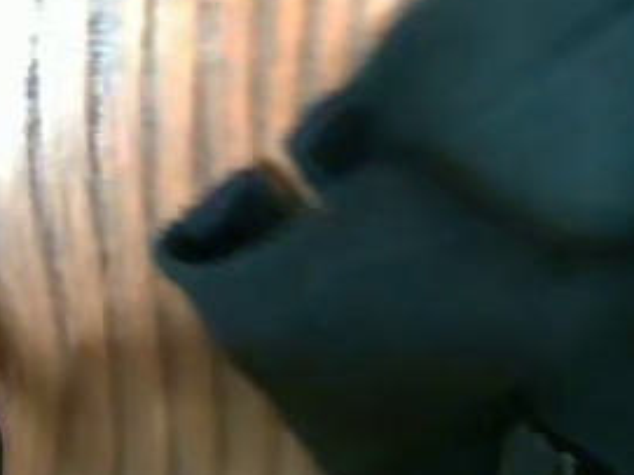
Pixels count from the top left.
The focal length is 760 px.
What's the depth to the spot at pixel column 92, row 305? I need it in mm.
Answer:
103 millimetres
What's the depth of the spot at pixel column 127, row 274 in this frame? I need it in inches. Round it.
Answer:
4 inches
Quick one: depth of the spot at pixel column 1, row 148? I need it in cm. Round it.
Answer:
10 centimetres
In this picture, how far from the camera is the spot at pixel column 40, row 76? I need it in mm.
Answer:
93 millimetres
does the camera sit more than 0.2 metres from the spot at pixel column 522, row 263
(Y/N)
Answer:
N
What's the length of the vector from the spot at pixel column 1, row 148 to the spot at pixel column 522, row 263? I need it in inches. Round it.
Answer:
3 inches
